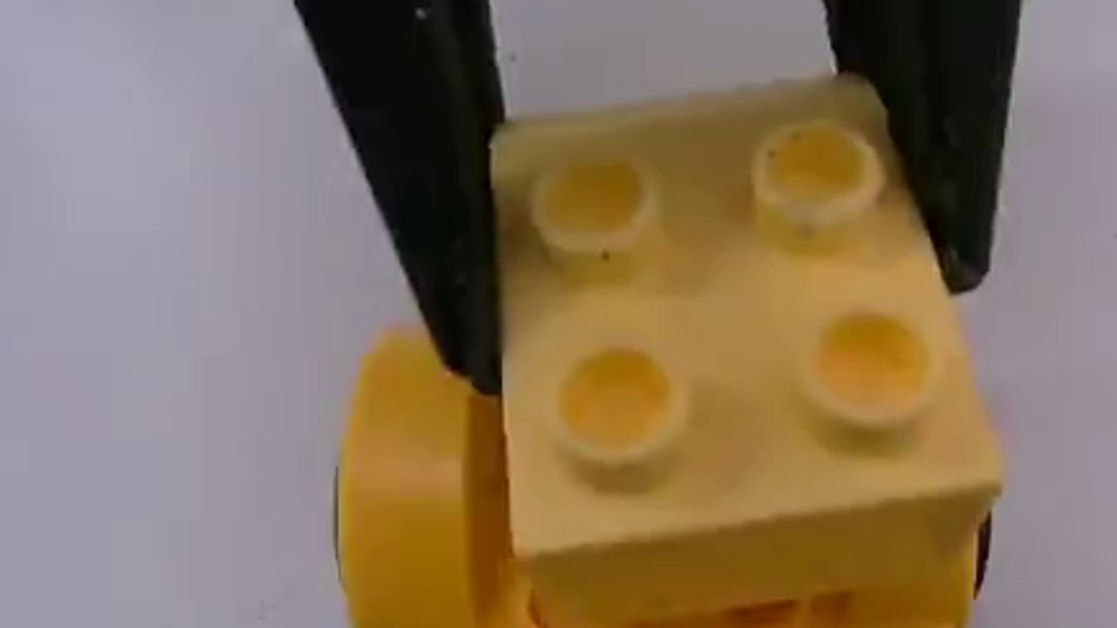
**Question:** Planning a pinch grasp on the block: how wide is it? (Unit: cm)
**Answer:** 3

